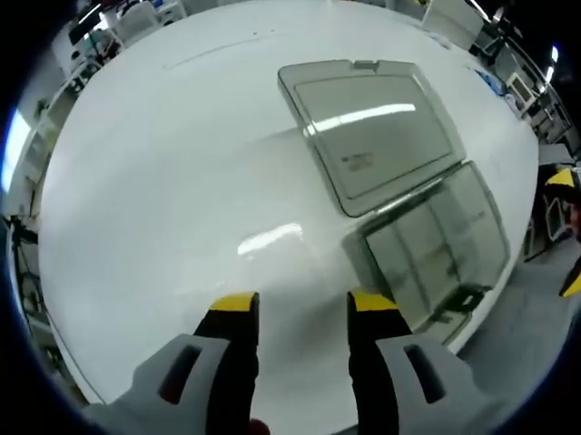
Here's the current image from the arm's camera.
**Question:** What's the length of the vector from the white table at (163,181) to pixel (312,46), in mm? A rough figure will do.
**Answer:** Roughly 319mm

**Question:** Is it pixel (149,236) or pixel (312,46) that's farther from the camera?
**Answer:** Pixel (312,46)

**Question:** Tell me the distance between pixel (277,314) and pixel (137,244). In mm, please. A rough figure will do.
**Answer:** Roughly 150mm

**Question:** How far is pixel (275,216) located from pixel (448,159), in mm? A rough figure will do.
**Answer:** Roughly 173mm

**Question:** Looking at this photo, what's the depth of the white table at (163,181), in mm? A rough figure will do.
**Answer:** Roughly 159mm

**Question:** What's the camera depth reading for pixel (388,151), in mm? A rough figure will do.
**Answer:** Roughly 132mm

